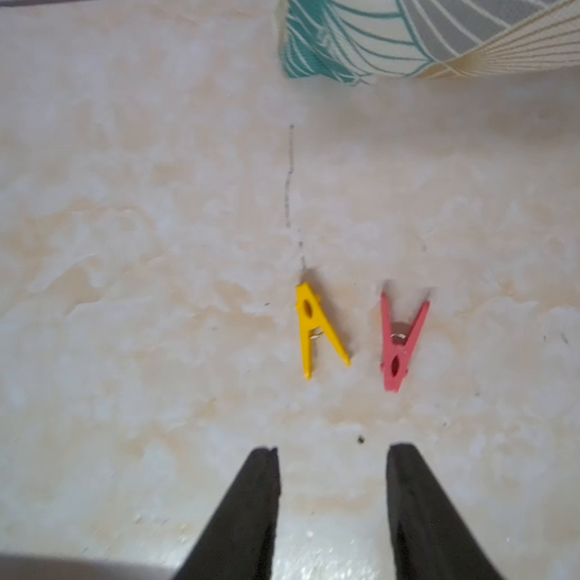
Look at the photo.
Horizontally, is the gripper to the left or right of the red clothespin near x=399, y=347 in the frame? left
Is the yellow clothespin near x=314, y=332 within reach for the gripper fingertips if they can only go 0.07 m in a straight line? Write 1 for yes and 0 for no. 0
